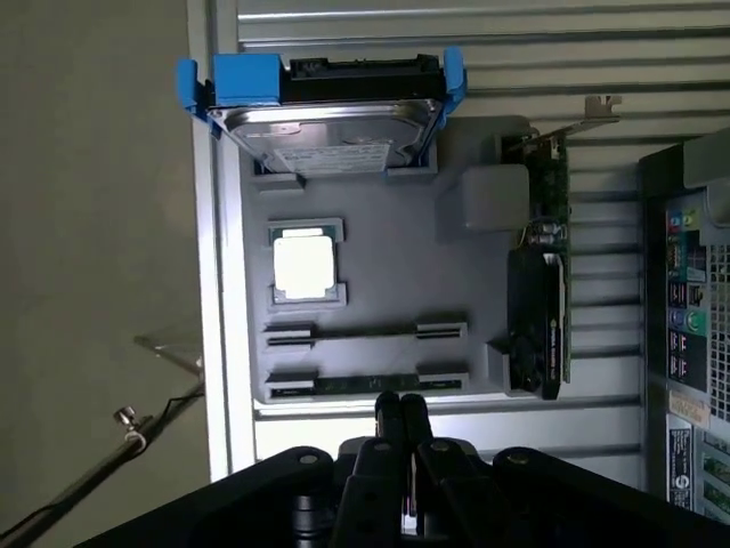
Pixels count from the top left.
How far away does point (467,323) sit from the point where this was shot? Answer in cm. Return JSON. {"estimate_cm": 31.3}
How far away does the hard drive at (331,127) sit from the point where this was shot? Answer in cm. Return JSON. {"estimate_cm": 20.0}
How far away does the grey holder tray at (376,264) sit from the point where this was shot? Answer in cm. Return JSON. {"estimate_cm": 33.2}
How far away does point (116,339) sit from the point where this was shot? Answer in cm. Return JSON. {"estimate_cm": 118.9}
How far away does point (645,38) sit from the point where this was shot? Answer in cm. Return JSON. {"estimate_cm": 33.3}
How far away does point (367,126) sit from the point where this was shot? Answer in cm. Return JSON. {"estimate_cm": 20.3}
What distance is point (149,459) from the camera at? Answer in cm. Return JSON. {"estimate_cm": 120.1}
